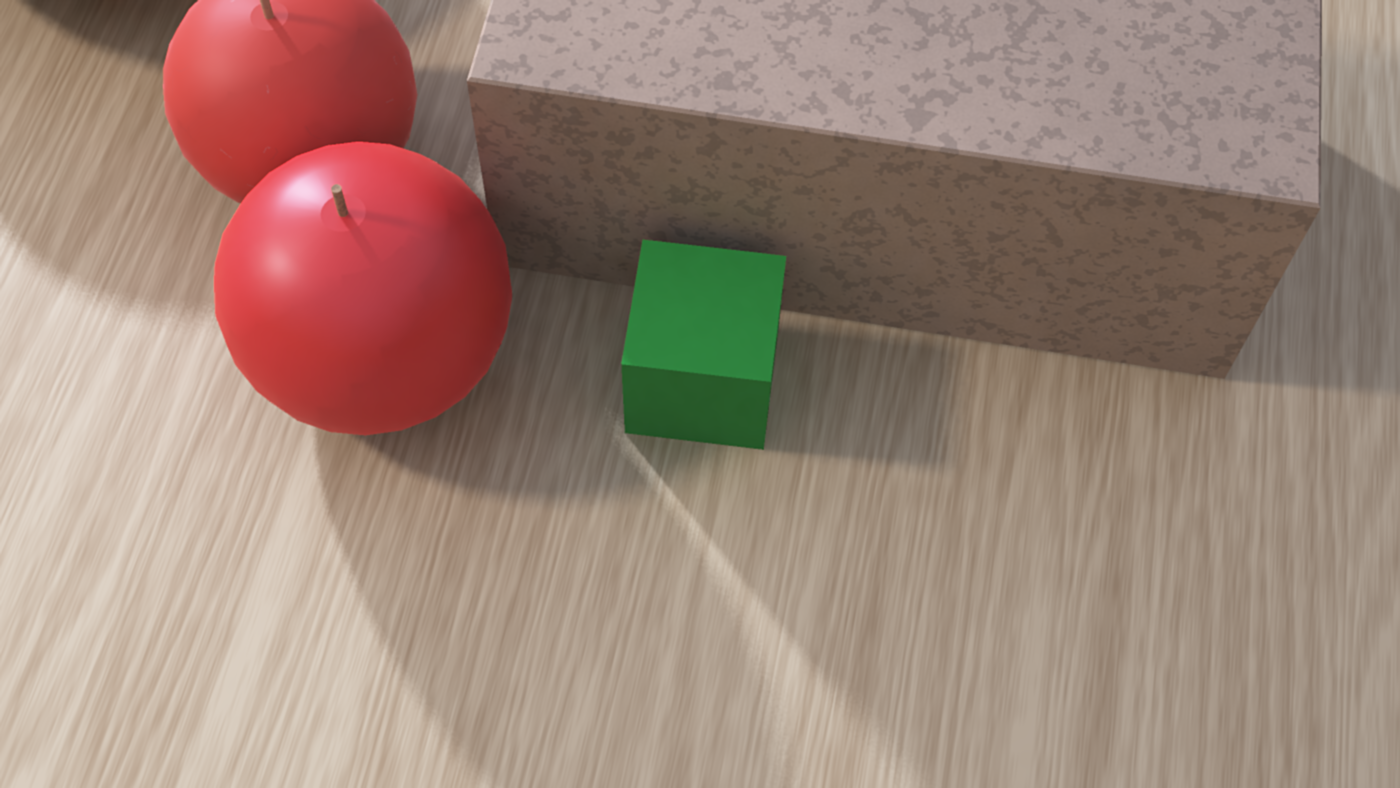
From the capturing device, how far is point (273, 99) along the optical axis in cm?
46.1

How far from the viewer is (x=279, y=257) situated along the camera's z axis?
1.399 feet

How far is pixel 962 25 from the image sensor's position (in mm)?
441

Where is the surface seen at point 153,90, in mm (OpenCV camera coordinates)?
(-164, -91, 532)

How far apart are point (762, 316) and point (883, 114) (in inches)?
2.41

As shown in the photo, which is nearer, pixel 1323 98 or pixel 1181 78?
pixel 1181 78

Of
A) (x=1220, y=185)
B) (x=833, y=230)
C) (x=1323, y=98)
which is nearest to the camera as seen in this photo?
(x=1220, y=185)

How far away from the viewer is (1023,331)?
19.13 inches

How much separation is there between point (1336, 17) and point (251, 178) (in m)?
0.333

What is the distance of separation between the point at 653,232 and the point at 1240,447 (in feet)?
0.553

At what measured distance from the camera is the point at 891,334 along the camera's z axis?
0.495 m

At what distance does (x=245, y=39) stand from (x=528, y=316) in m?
0.105

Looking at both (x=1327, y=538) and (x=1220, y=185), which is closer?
(x=1220, y=185)

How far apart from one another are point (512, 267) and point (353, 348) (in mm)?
87

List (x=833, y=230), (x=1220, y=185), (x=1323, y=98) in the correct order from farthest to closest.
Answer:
(x=1323, y=98) → (x=833, y=230) → (x=1220, y=185)

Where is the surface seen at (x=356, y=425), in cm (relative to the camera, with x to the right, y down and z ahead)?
(-8.6, 0.8, 44.5)

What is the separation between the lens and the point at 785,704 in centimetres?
44.4

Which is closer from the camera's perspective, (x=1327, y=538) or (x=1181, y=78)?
(x=1181, y=78)

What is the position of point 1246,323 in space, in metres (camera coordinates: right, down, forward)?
(0.143, -0.018, 0.464)

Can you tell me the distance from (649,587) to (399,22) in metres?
0.202

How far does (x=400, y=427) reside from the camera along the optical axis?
1.483ft

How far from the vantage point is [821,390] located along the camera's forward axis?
19.16 inches

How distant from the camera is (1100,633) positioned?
454 mm
